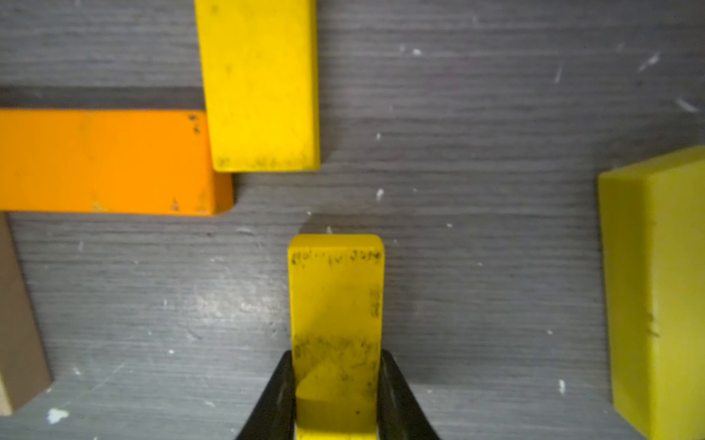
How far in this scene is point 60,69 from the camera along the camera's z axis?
80 mm

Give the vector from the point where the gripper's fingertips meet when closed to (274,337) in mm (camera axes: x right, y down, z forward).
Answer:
(-27, -8, 1)

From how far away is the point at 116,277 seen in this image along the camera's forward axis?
9.4cm

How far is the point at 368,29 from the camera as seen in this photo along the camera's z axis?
0.237 feet

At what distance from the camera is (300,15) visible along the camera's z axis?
0.060m

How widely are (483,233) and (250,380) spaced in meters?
0.104

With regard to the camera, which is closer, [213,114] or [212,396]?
[213,114]

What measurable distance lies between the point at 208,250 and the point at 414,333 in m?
0.081

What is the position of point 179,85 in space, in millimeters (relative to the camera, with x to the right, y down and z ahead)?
(-52, -41, 79)

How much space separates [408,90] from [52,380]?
18.1cm

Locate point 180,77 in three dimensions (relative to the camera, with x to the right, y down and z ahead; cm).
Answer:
(-5.1, -4.3, 7.8)

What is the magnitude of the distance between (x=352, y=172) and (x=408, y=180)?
0.73 inches

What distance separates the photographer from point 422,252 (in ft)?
0.281

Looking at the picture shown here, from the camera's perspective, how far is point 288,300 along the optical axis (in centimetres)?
9.2

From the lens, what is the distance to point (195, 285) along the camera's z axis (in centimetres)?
9.3

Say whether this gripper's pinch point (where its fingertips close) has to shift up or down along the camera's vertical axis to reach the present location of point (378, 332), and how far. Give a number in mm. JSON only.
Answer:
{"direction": "up", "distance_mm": 19}

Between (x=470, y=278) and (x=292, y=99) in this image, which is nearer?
(x=292, y=99)

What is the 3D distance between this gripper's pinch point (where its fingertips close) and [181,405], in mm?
74

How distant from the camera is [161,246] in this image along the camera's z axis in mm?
90

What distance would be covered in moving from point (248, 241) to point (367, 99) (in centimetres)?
6.0

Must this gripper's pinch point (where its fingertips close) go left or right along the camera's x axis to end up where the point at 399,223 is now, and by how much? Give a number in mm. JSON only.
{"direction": "right", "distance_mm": 19}

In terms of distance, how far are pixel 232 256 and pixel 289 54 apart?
2.50 inches

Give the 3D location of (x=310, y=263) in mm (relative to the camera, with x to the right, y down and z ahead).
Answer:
(-9, 11, 72)

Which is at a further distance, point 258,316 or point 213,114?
point 258,316

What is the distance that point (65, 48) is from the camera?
0.257 feet
